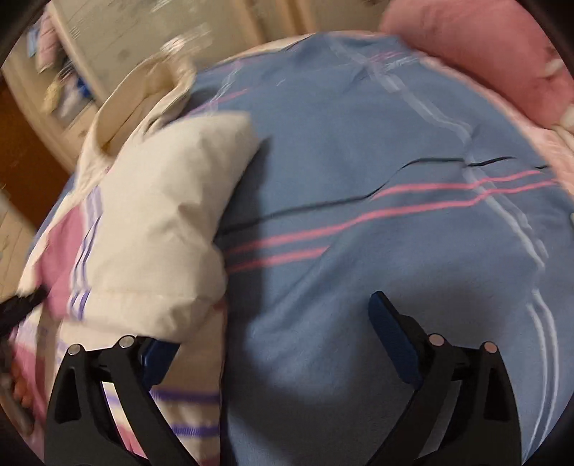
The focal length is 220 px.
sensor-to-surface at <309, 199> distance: 159 mm.
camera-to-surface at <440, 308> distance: 91 mm.
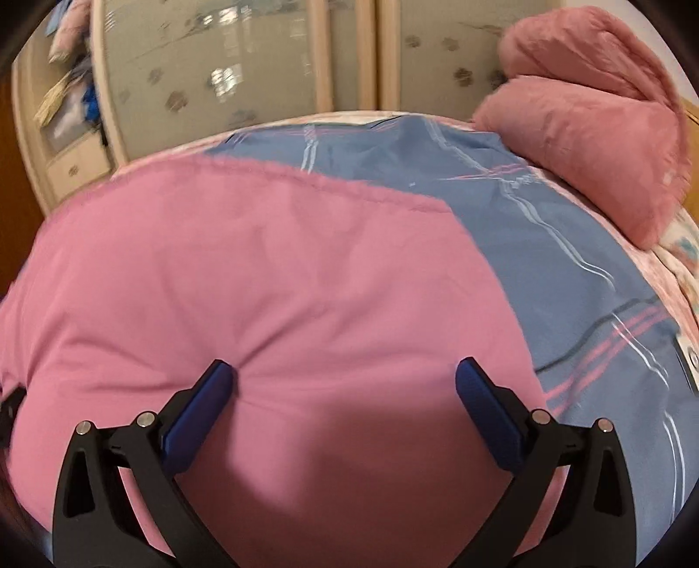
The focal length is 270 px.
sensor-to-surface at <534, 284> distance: 198 mm.
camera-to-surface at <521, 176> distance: 354 mm.
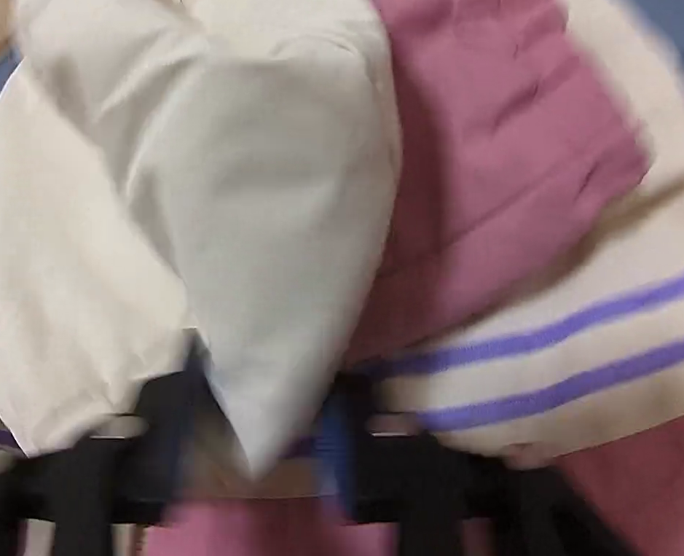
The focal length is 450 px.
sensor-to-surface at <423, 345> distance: 128 mm.
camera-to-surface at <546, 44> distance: 125 mm.
